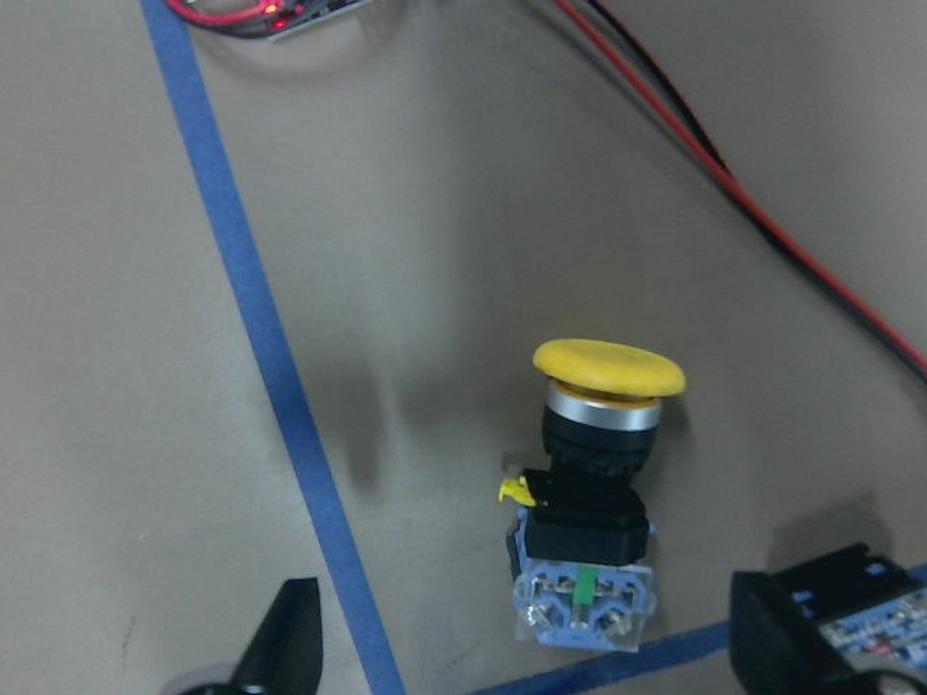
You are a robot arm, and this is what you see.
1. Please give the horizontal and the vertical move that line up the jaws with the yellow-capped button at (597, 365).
Right 0.8 inches; up 2.1 inches
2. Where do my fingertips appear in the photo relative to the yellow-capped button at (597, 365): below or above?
Below
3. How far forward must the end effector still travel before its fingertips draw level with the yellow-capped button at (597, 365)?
0.4 inches
